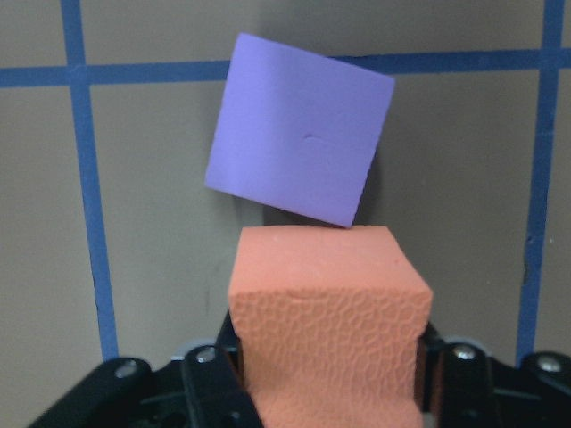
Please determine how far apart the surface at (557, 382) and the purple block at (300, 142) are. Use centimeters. 10.6 centimeters.
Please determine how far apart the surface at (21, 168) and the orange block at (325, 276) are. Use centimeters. 18.8 centimeters.
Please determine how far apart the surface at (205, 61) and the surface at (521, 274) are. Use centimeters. 20.5 centimeters.
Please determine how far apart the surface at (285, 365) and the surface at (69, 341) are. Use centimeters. 17.7 centimeters.
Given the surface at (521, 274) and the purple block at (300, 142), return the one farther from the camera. The surface at (521, 274).
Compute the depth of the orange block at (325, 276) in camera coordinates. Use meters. 0.125 meters.
